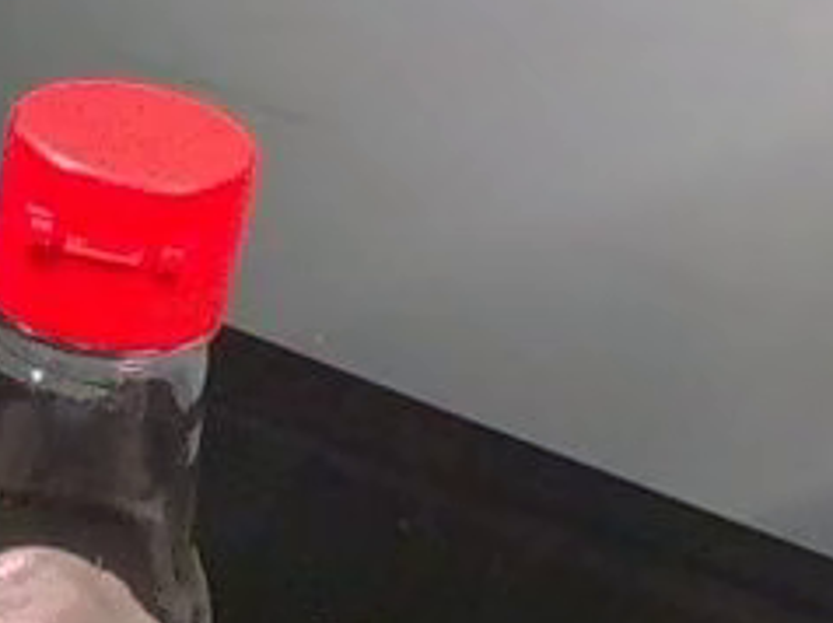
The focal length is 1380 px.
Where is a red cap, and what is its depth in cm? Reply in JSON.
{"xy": [124, 187], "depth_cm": 15.4}
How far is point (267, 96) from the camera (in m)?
0.747
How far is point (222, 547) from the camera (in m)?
0.355
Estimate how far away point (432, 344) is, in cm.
77.8
